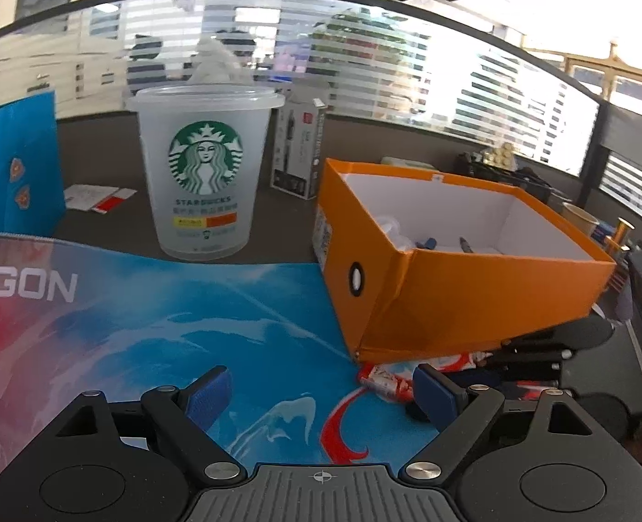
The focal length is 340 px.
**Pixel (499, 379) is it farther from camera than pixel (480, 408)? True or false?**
True

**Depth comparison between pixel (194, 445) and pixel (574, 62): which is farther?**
Pixel (574, 62)

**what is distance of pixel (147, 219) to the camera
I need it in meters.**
Roughly 0.415 m

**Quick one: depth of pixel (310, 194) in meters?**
Roughly 0.528 m

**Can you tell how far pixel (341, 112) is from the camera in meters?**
Roughly 0.534 m

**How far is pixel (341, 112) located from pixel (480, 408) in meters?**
Roughly 0.538 m

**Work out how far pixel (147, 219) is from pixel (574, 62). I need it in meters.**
Roughly 5.418 m

